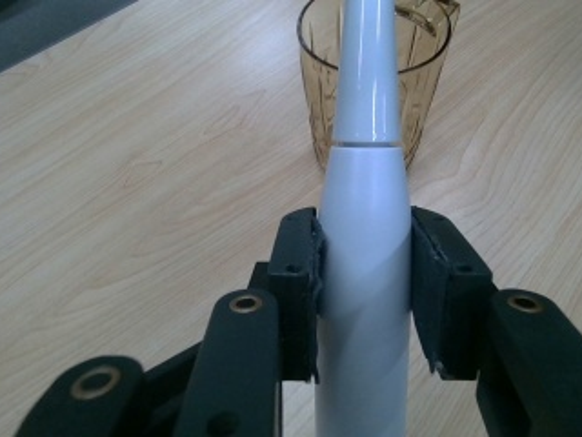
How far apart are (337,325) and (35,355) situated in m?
0.218

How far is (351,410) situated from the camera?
9.5cm

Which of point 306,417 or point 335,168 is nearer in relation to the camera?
point 335,168

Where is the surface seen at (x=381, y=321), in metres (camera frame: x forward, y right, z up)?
(0.091, 0.021, -0.024)

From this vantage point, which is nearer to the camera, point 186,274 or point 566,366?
point 566,366

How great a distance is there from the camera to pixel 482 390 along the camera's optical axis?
0.071 meters

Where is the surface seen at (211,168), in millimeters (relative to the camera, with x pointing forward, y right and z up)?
(289, -56, 36)

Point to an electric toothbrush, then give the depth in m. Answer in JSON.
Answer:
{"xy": [364, 226], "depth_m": 0.088}

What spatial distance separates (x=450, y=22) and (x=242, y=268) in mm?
178

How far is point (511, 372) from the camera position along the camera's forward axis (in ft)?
0.193

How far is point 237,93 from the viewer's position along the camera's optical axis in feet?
1.062

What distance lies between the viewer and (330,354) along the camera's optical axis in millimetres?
96

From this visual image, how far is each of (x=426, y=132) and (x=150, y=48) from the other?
254 millimetres

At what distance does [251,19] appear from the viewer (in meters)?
0.370

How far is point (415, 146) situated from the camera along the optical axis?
0.244 metres

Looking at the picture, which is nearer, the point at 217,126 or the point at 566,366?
the point at 566,366

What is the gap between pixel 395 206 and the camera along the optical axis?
89 mm
